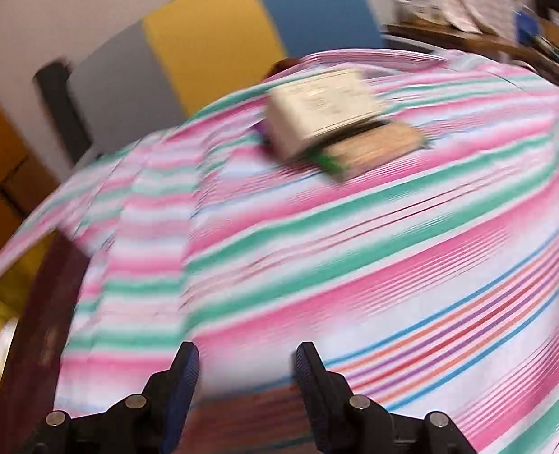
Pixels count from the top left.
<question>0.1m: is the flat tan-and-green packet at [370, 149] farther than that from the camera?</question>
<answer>Yes.</answer>
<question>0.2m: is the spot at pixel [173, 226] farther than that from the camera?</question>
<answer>Yes.</answer>
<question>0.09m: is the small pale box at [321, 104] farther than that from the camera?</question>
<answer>Yes.</answer>
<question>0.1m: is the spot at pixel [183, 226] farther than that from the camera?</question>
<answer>Yes.</answer>
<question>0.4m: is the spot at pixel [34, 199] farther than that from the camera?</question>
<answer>Yes.</answer>
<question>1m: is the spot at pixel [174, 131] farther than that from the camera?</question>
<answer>No.</answer>
